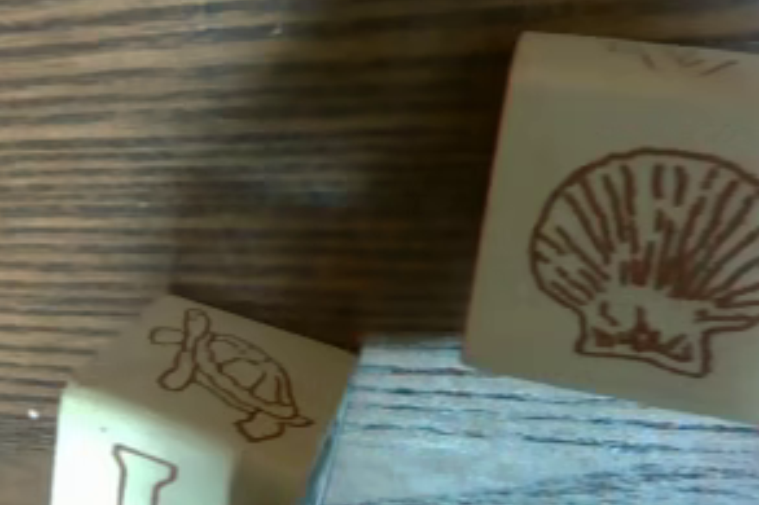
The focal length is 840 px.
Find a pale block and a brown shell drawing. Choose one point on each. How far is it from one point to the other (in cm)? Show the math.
Pale block: at (692, 179), depth ≈ 6.9 cm
Brown shell drawing: at (664, 247), depth ≈ 7.2 cm
Offset across the image ≈ 0.6 cm
Depth offset = 7.2 − 6.9 = 0.3 cm
Distance = √(offset across the image² + depth offset²) = √(0.6² + 0.3²) = 0.7 cm
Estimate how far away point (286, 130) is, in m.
0.111
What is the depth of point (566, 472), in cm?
11.5
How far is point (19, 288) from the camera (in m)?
0.134
